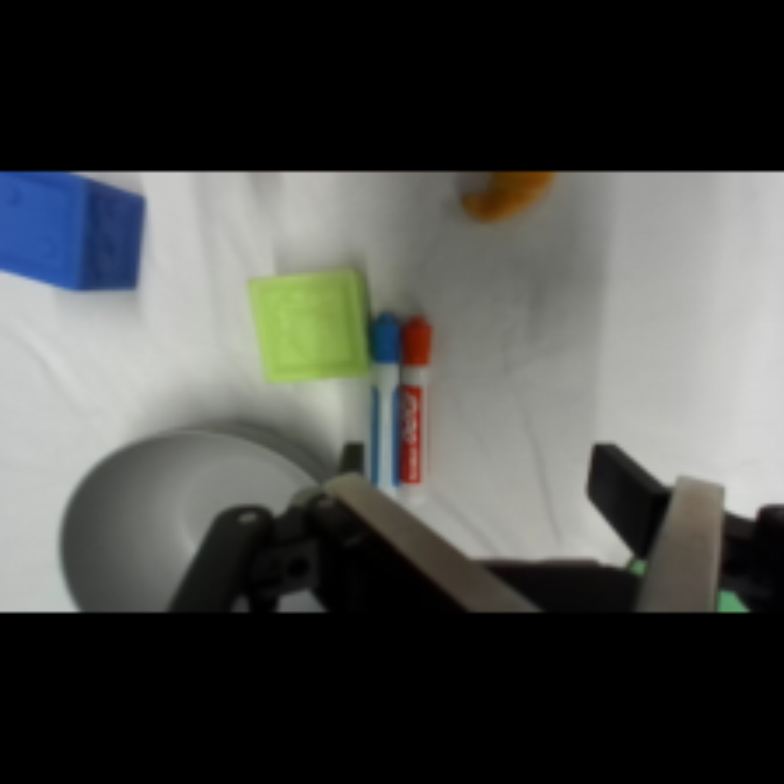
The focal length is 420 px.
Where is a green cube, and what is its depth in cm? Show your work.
Location: (313, 327)
Endpoints: (261, 333), (366, 322)
Size in pixels = √((366 - 261)² + (333 - 322)²) = 106 px
Actual size ≈ 5.4 cm
Distance = focal length × actual size / size in pixels = 420 × 5.4 / 106 = 21.4 cm
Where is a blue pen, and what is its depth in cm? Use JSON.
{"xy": [386, 337], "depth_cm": 24.9}
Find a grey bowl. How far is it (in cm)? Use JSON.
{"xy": [131, 533], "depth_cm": 27.7}
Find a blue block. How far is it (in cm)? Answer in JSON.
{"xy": [61, 229], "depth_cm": 21.1}
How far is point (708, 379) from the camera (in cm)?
26.5
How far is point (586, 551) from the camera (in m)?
0.299
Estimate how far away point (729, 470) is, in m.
0.279
